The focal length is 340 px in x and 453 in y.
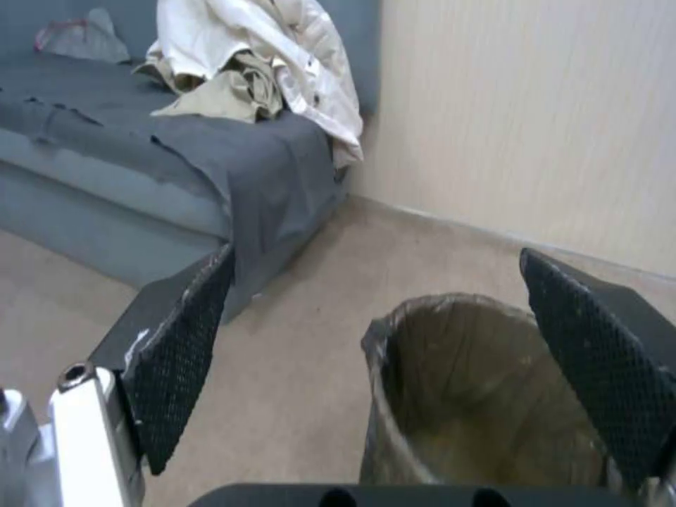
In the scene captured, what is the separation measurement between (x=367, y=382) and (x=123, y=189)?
557 mm

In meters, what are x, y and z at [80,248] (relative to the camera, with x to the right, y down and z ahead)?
(-0.618, -0.017, 0.821)

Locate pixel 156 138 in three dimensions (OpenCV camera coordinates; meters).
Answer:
(-0.338, -0.167, 0.639)

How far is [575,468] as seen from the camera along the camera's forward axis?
0.363m

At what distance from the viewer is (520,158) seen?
109.8 cm

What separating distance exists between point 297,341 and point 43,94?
2.361 feet

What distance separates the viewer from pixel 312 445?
54.6 cm

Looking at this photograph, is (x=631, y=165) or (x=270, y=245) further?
(x=631, y=165)

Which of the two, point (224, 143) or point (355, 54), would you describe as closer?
point (224, 143)

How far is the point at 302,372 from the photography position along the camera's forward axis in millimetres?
657

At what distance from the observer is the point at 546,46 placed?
991 millimetres

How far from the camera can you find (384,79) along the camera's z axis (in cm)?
115.4

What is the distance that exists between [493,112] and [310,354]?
2.709 ft

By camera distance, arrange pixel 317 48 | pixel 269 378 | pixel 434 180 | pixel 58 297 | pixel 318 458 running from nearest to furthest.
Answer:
pixel 318 458 < pixel 269 378 < pixel 58 297 < pixel 317 48 < pixel 434 180

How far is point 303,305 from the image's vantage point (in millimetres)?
807

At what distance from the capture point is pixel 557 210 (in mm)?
1112

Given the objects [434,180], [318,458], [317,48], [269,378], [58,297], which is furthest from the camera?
[434,180]

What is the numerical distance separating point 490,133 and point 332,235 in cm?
56.1

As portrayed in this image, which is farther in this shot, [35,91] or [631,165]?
[631,165]

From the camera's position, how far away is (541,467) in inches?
15.63

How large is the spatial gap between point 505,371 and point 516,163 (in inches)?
33.37

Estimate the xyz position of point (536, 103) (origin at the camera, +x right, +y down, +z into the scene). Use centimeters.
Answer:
(59.6, -35.0, 104.1)

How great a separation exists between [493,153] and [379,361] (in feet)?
3.207
